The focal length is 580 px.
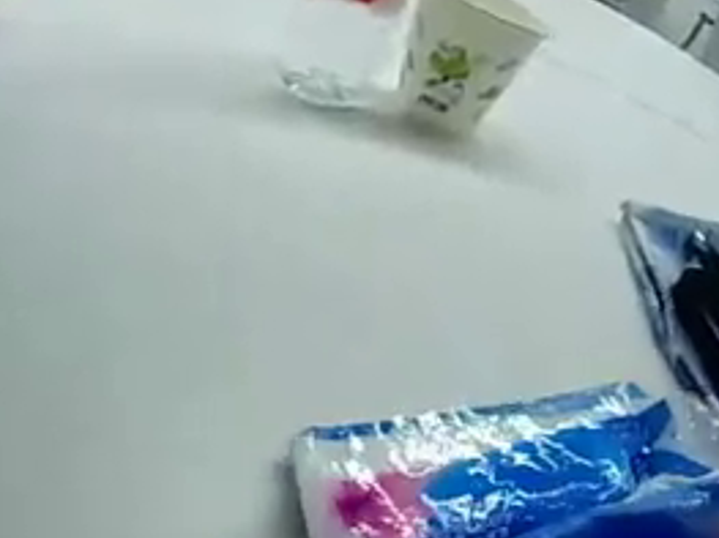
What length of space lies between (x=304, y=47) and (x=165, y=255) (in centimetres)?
14.8

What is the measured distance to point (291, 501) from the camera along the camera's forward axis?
0.501 feet

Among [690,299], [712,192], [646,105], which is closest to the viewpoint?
[690,299]

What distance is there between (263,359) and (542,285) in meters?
0.14

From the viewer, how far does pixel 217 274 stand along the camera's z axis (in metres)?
0.20

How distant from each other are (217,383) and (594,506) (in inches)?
4.67

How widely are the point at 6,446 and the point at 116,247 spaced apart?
0.279 feet

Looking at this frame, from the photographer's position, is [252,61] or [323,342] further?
[252,61]

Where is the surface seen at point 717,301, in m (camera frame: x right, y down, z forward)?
(0.195, 0.008, 0.274)

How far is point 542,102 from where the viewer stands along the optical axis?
43.4cm

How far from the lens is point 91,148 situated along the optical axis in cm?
23.3

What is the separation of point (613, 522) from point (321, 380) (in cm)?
10.0

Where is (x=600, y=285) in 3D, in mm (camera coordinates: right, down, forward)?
(122, 4, 278)

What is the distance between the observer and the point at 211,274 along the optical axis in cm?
20.2

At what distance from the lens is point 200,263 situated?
20.5 centimetres

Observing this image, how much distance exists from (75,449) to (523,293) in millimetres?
190

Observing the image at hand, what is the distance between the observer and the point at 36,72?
0.27 m

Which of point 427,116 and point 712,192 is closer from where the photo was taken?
point 427,116

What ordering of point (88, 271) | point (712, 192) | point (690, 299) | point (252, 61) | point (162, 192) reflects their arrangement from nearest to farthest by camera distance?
1. point (88, 271)
2. point (162, 192)
3. point (690, 299)
4. point (252, 61)
5. point (712, 192)

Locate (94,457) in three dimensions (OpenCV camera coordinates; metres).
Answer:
(-0.074, 0.050, 0.143)

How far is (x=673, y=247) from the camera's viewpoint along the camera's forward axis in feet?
1.05

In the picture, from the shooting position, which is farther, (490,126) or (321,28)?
(490,126)

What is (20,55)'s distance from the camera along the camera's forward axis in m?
0.28
